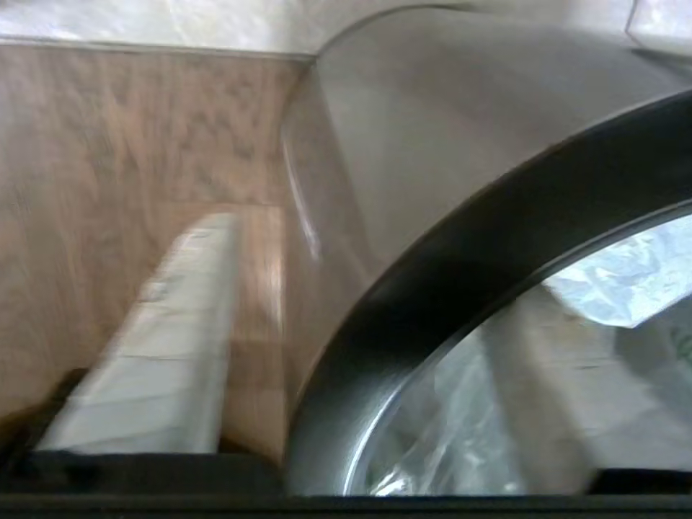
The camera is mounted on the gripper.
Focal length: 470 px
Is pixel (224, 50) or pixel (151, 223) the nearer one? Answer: pixel (224, 50)
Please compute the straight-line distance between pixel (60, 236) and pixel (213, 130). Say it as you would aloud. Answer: one hundred eighty-six millimetres
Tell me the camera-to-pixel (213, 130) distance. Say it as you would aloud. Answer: three hundred ninety-three millimetres
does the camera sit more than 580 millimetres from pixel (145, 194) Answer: nope
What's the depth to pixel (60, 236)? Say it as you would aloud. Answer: four hundred twenty-six millimetres
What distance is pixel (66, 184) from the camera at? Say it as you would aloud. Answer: four hundred four millimetres
